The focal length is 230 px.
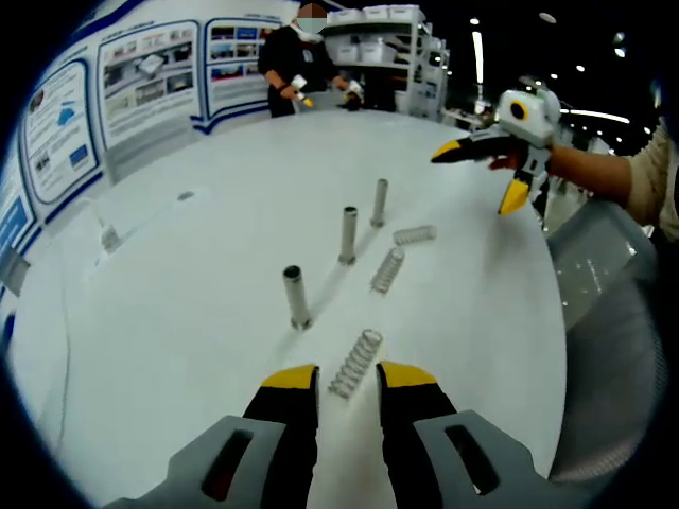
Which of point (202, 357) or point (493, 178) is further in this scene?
point (493, 178)

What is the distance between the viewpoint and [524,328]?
6.32 inches

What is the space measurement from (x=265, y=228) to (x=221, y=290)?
0.098m

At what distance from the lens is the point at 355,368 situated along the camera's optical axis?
0.469 feet

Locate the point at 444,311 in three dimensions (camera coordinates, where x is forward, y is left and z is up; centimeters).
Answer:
(18.0, -8.8, -4.5)

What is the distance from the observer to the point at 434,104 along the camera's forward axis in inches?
92.16

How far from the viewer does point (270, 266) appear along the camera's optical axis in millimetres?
211

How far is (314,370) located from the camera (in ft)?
0.316

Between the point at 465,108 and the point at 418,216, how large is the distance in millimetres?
5646

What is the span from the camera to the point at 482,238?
0.263 m

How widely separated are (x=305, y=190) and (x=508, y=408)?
36.3cm

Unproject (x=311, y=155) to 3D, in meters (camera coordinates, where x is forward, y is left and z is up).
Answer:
(0.464, 0.071, 0.234)

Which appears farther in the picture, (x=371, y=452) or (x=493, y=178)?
(x=493, y=178)

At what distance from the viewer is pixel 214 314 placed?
16.6 centimetres

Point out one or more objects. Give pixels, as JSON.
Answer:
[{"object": "grey mesh chair", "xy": [606, 275]}]

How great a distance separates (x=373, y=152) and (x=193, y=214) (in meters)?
0.419

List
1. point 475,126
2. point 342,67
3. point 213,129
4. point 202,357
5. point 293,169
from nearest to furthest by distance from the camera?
point 202,357 → point 293,169 → point 213,129 → point 342,67 → point 475,126

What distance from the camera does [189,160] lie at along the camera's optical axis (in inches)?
19.86
